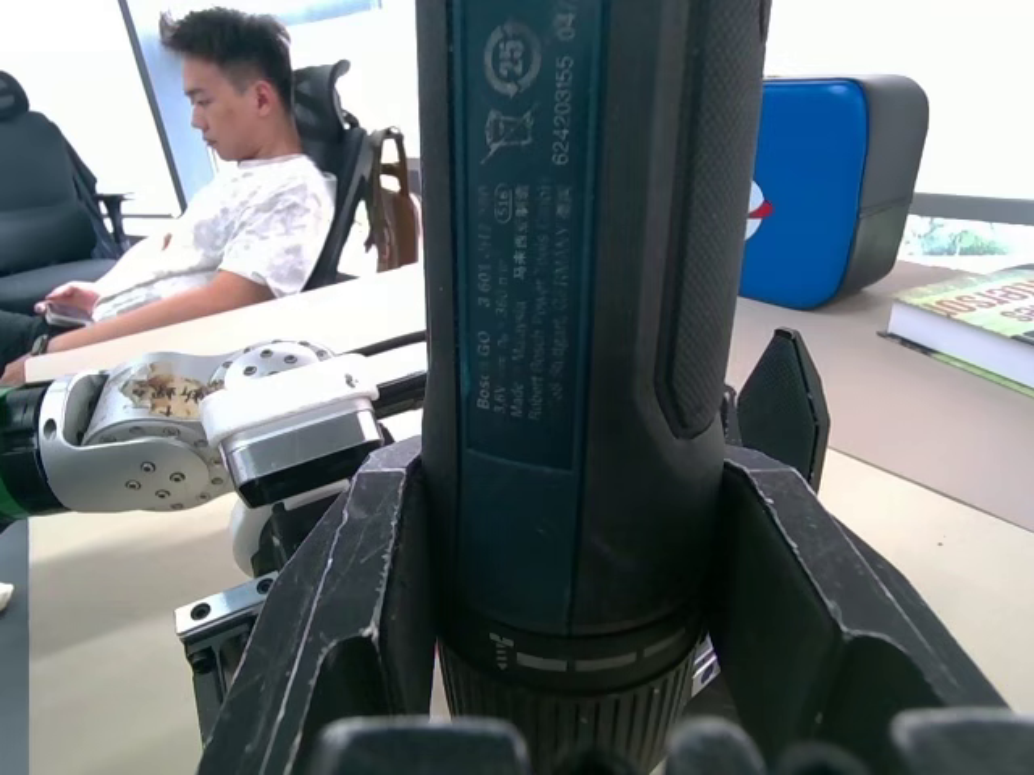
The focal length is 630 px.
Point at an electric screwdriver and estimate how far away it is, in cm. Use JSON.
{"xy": [590, 125], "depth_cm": 5.7}
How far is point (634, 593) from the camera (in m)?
0.072
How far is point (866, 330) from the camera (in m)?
0.520
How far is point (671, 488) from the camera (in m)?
0.068
